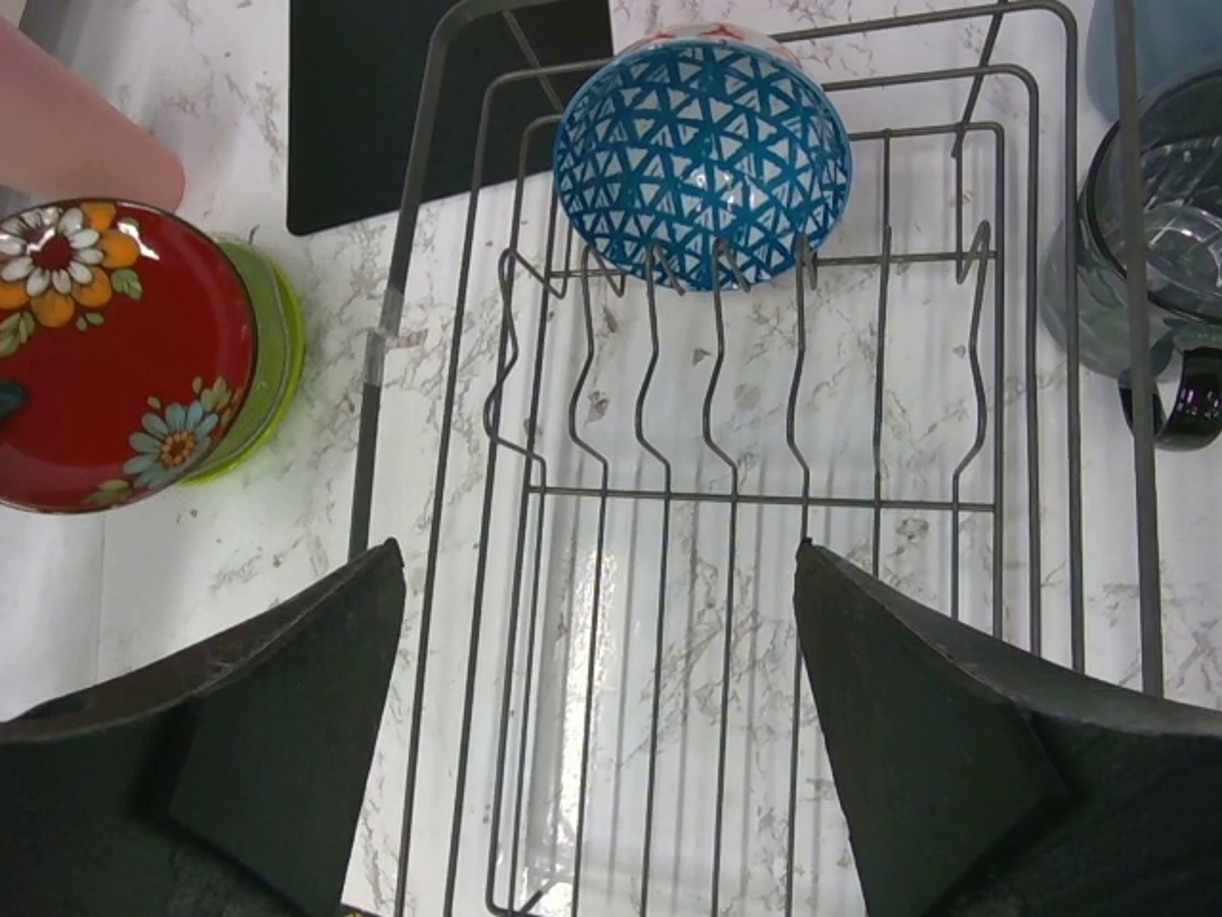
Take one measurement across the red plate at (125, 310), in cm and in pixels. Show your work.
Actual size ≈ 15.0 cm
Edge pixels: (127, 203), (127, 501)
Size in pixels = 501 - 203 = 298 px
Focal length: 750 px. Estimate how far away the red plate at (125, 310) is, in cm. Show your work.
Distance = focal length · actual size / size in pixels = 750 · 15.0 / 298 = 37.8 cm
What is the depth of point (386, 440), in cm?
41.5
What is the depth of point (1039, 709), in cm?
6.9
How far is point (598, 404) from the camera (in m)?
0.380
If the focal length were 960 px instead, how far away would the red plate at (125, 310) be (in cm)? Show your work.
Distance = focal length · actual size / size in pixels = 960 · 15.0 / 298 = 48.3 cm
